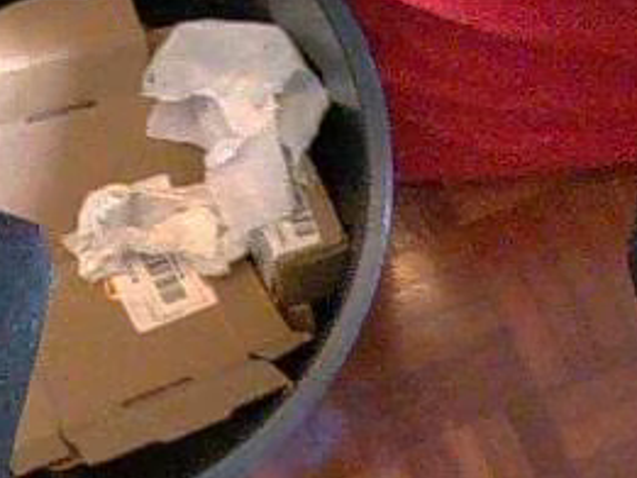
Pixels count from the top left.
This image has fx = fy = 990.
Seen from the camera, of the surface at [577, 349] and the surface at [20, 308] the further one is the surface at [577, 349].
Seen from the camera, of the surface at [460, 386] and the surface at [191, 410] the further one is the surface at [460, 386].
Seen from the camera, of the surface at [169, 298] and the surface at [460, 308] the further one is the surface at [460, 308].
Straight-line distance, the surface at [577, 349] to the surface at [460, 386]: 3 inches.
